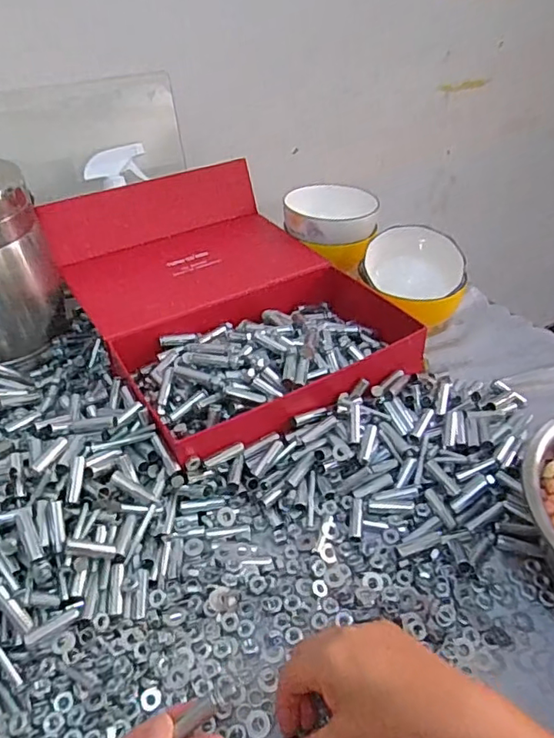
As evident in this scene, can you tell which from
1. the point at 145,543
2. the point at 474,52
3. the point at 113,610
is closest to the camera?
the point at 113,610

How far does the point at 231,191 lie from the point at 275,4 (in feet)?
0.988

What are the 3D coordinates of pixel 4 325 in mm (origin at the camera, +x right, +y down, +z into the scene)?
(-311, -50, 635)

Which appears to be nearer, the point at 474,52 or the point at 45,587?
the point at 45,587

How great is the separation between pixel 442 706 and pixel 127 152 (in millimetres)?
712

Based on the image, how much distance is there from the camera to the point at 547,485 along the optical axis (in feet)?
1.502

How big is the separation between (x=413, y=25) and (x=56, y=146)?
0.645m

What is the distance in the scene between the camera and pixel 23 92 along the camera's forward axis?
0.713 m

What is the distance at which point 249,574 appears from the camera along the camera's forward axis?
1.467ft

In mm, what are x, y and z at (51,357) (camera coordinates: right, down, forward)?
(-268, -13, 664)

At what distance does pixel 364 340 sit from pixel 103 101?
0.481 meters

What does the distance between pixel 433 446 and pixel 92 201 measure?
0.535 meters

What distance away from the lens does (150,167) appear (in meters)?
0.807

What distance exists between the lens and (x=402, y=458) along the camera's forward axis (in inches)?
20.54

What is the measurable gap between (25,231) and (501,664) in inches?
23.93

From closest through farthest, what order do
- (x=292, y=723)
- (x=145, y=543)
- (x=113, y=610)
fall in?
(x=292, y=723), (x=113, y=610), (x=145, y=543)

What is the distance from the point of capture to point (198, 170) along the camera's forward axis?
0.787 meters

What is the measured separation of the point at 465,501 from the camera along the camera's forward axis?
0.495 meters

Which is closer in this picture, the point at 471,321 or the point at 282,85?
the point at 471,321

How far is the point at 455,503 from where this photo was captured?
49.5cm

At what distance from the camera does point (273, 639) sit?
1.366 feet

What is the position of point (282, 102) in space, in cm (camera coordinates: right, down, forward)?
(1.0, -43.9, 91.8)

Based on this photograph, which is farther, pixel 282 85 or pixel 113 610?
pixel 282 85
